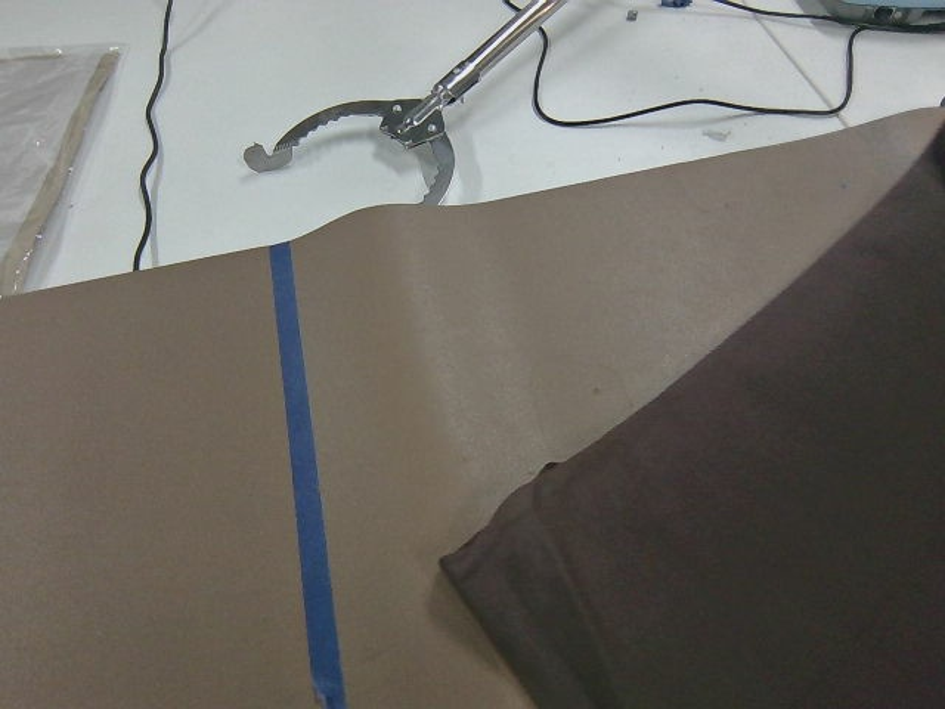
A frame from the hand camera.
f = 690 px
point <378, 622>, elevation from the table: 0.0 centimetres
